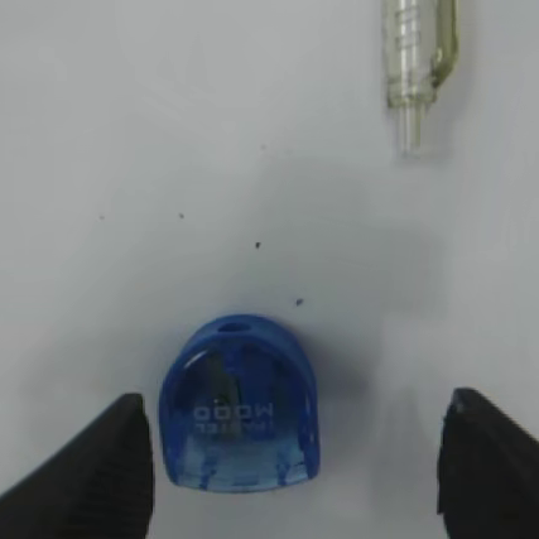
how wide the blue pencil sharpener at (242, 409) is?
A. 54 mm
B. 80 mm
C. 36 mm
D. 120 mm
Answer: C. 36 mm
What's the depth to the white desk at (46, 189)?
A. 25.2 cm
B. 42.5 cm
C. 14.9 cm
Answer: C. 14.9 cm
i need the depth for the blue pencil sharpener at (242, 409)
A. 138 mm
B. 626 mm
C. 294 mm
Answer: A. 138 mm
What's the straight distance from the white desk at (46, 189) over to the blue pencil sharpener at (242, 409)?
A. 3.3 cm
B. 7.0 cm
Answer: B. 7.0 cm
